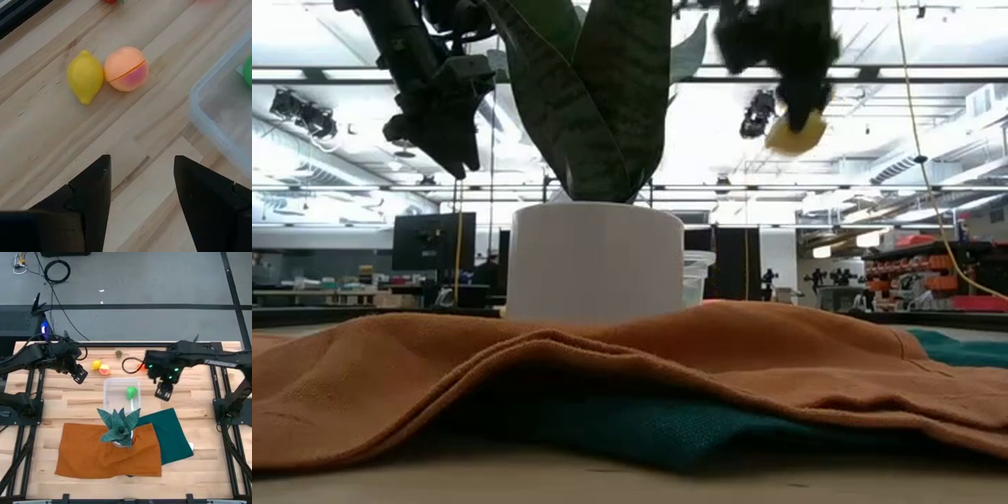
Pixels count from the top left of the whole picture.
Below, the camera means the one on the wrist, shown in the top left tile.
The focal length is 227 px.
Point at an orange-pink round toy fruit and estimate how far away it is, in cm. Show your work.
Location: (127, 68)
Edges: (107, 82), (144, 57)
Span in pixels = sqrt((144 - 107)**2 + (82 - 57)**2) = 45 px
True span ~ 5.2 cm
Distance from the camera = focal length * true span / span in pixels = 227 * 5.2 / 45 = 26.2 cm
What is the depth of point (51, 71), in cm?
29.2
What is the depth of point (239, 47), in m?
0.25
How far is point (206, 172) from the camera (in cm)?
8.5
